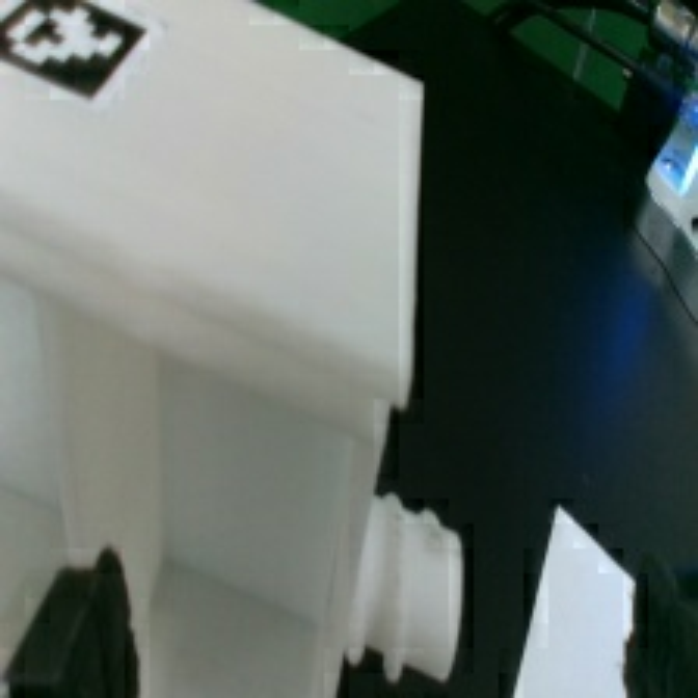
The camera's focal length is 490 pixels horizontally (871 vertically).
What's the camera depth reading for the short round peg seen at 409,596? 121 millimeters.
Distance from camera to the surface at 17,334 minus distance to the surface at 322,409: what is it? 81 millimeters.
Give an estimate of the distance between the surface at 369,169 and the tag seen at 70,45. 55 millimeters.
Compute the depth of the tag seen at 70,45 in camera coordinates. 88 millimeters.
